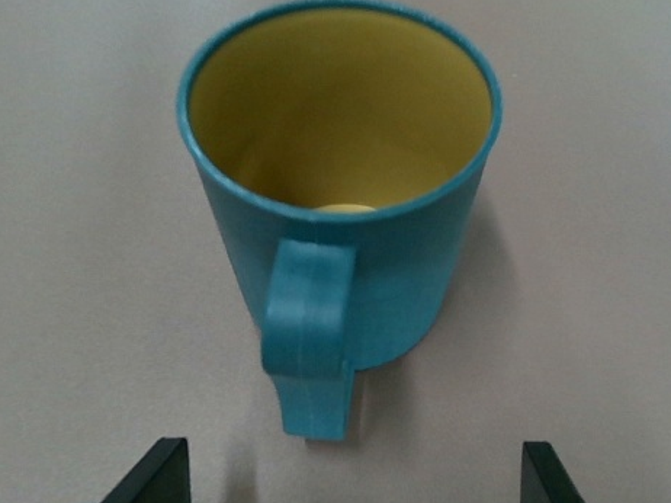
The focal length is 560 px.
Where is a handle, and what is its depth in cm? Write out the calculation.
Pixel: (304, 351)
Opposite edges: (261, 339), (343, 340)
Size in the image = sqrt((343 - 261)**2 + (340 - 339)**2) = 82 px
Actual size ~ 1.7 cm
Depth = focal length * actual size / size in the image = 560 * 1.7 / 82 = 11.6 cm
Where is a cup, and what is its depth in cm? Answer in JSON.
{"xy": [339, 118], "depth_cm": 19.7}
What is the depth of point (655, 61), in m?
0.314
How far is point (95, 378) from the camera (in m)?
0.187
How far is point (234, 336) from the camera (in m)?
0.200
